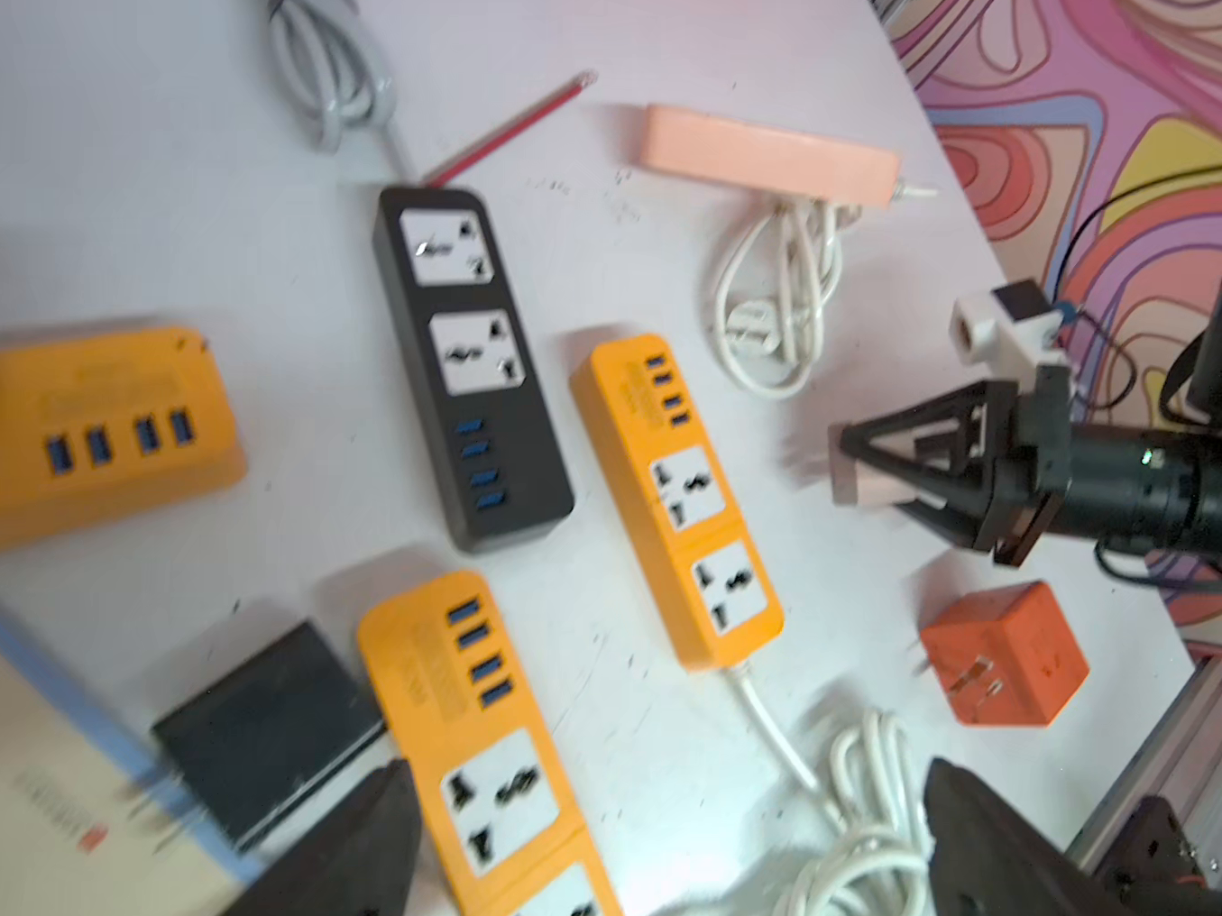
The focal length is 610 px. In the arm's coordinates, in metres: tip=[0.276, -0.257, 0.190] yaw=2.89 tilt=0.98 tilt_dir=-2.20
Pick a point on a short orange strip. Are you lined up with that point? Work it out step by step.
Short orange strip: at (492, 774)
Going straight down, the gripper lands at: (465, 773)
Offset right in the picture ≈ 0.010 m
Offset up in the picture ≈ 0.000 m
Picture right, in the arm's axes = (cos(yaw), sin(yaw)) = (cos(2.89), sin(2.89)) = (-0.969, 0.249)
Picture up, in the arm's axes = (-sin(yaw), cos(yaw)) = (-0.249, -0.969)
Move = offset right · picture right + offset up · picture up = 0.010 · (-0.969, 0.249) + 0.000 · (-0.249, -0.969) = (-0.010, 0.002) m
New position = tip + move = (0.276, -0.257) + (-0.010, 0.002) = (0.266, -0.255) m
Distance to move = √((-0.010)² + 0.002²) = 0.010 m
Lined up (within 0.02 m)? 0.010 < 0.02, so yes
